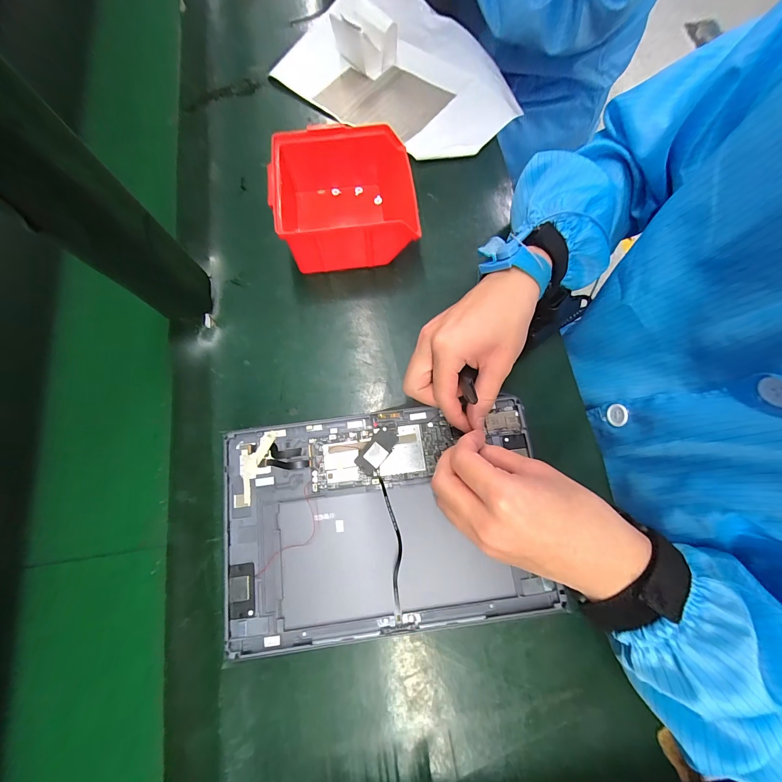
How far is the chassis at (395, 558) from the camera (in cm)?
26.8
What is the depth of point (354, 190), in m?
0.307
